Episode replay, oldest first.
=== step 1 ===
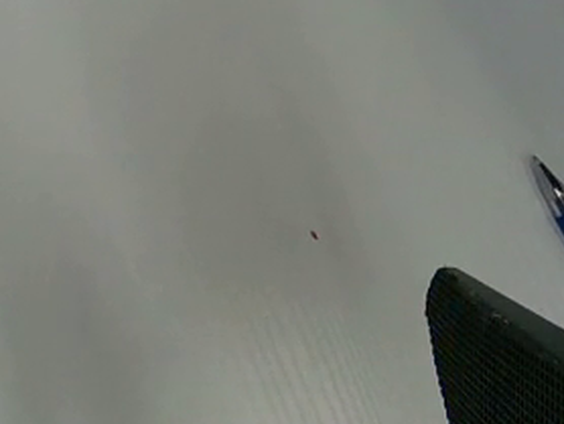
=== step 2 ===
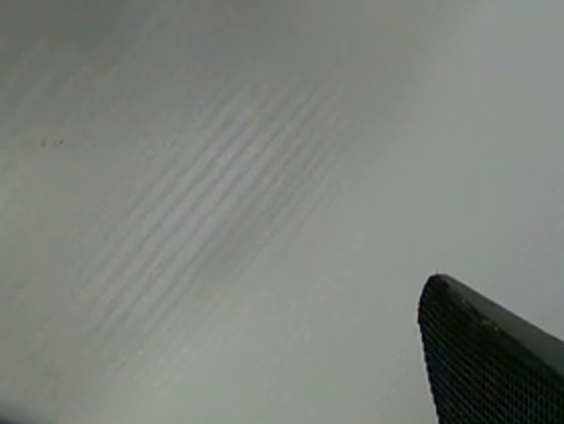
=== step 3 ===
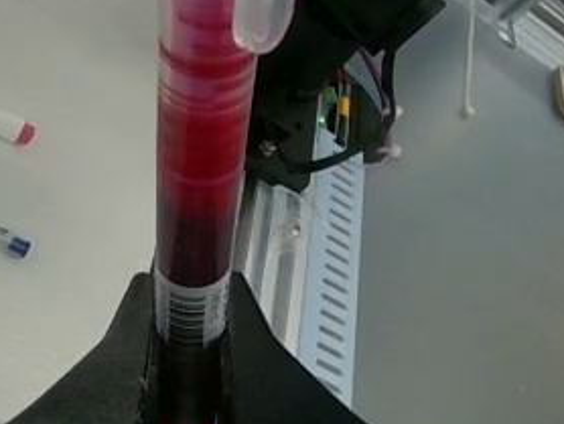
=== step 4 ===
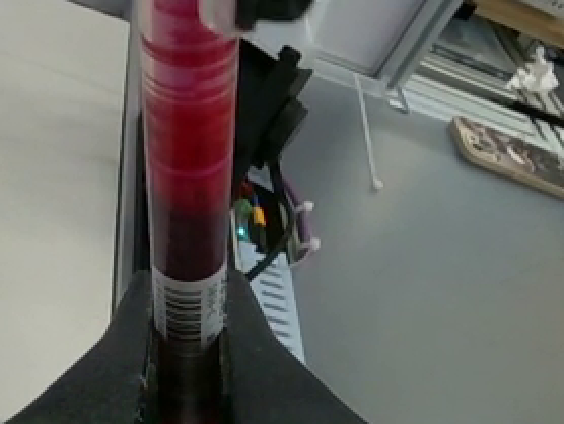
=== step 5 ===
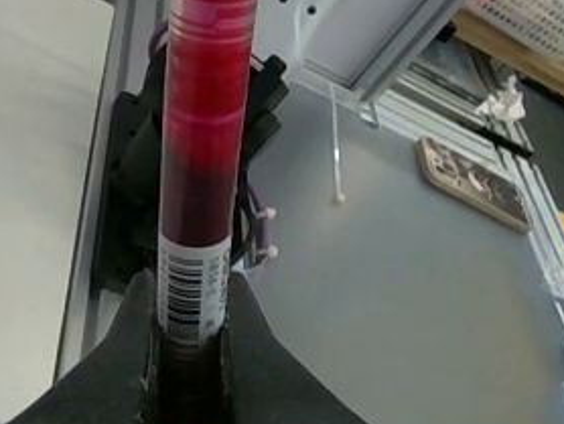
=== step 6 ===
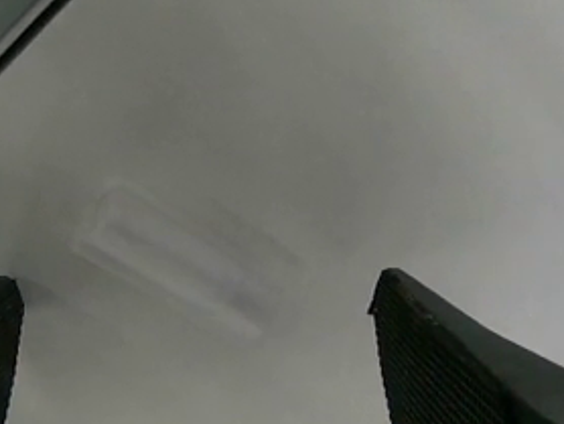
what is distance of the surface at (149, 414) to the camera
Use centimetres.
About 17.1 cm

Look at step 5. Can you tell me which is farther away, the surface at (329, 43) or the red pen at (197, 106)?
The surface at (329, 43)

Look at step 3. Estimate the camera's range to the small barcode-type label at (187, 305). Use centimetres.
About 10.8 cm

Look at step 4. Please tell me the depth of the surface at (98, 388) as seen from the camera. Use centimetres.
About 9.0 cm

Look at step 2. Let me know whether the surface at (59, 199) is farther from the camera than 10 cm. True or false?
True

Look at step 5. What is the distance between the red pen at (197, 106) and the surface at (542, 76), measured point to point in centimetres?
About 116.4 cm

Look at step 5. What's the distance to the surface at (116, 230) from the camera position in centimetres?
About 52.8 cm

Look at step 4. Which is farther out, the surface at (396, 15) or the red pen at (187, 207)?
The surface at (396, 15)

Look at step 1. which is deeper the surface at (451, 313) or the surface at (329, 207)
The surface at (329, 207)

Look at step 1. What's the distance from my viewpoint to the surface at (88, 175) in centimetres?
About 28.5 cm

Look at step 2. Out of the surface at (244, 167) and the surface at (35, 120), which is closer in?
The surface at (35, 120)

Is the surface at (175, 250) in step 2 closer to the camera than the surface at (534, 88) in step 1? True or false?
True

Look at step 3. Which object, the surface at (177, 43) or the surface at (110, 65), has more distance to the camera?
The surface at (110, 65)

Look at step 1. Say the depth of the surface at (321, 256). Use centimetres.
About 30.1 cm

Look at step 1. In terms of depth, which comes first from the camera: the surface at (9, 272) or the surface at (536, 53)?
The surface at (9, 272)

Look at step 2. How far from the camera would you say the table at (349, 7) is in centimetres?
About 19.4 cm

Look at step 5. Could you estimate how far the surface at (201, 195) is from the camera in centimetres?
About 9.2 cm

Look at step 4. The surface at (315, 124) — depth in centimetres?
About 75.5 cm

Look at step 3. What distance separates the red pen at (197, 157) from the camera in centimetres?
About 9.2 cm

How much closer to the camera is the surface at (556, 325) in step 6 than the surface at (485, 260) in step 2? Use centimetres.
8.6 cm

